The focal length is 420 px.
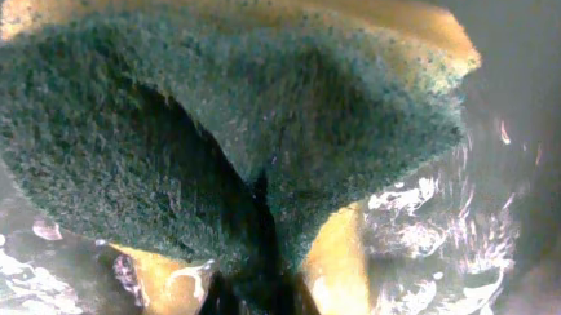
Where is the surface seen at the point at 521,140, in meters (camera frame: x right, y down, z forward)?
(0.052, -0.004, 0.092)

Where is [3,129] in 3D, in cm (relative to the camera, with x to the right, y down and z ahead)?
(-4.2, -0.4, 6.2)

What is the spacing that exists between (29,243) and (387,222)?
8.4 centimetres

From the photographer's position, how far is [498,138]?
9.2cm

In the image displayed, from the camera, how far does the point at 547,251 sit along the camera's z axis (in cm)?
10.3

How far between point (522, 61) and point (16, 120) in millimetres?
93

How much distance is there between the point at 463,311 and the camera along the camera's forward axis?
0.11m

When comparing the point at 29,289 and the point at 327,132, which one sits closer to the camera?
the point at 327,132

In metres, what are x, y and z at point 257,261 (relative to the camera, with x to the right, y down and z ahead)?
(-0.004, 0.020, 0.081)

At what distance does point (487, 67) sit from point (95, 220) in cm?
8.1

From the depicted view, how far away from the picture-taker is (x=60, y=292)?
0.336 ft

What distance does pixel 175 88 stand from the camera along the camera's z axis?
68 mm

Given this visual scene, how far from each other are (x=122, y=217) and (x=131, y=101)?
0.85 inches

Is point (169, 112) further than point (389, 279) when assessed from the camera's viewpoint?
No

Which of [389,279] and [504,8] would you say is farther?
[389,279]

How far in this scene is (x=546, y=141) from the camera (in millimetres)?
92

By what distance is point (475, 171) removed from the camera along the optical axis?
94 millimetres

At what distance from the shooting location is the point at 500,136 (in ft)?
0.30

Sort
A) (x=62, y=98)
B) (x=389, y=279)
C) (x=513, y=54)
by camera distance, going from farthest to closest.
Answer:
(x=389, y=279) → (x=513, y=54) → (x=62, y=98)

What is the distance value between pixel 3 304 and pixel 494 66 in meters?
0.13

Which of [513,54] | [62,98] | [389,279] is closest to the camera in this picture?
[62,98]

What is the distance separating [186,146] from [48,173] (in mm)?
23

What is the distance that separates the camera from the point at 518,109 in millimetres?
89
